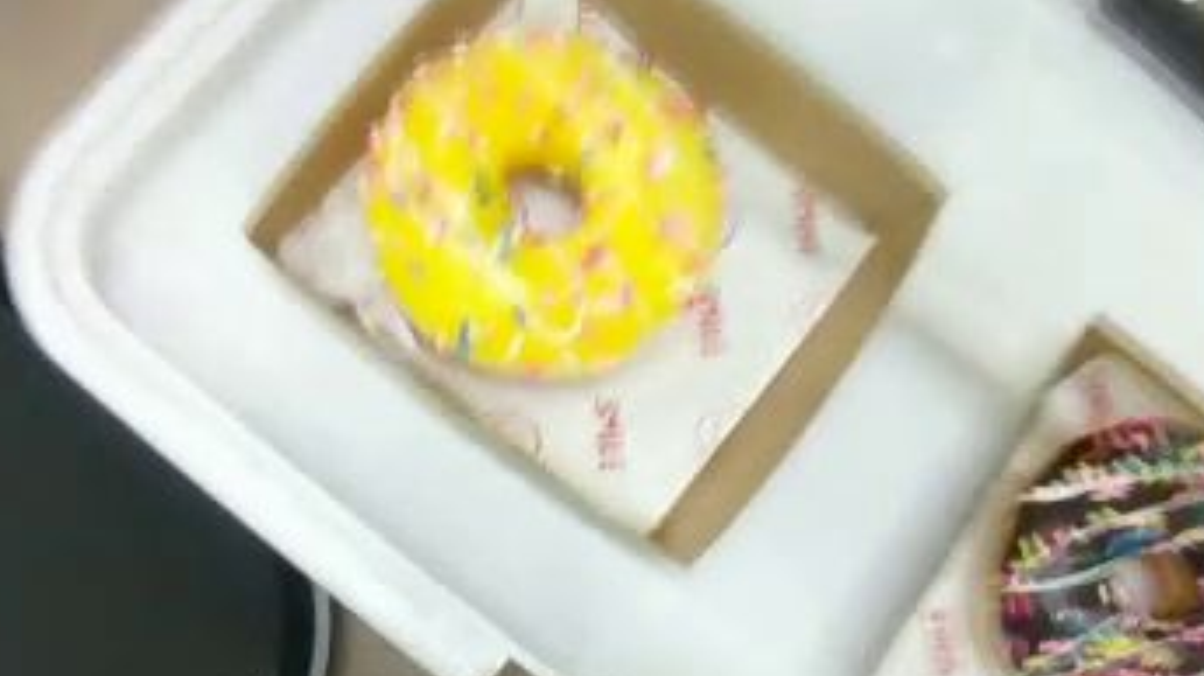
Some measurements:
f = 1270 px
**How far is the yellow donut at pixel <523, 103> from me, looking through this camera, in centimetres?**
Roughly 32.0 cm from the viewpoint.

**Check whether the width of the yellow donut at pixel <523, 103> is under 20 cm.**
yes

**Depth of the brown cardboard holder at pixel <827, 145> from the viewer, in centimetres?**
34.6 cm from the camera.

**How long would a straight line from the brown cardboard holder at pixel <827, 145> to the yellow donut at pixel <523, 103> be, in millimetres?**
They're about 88 mm apart.

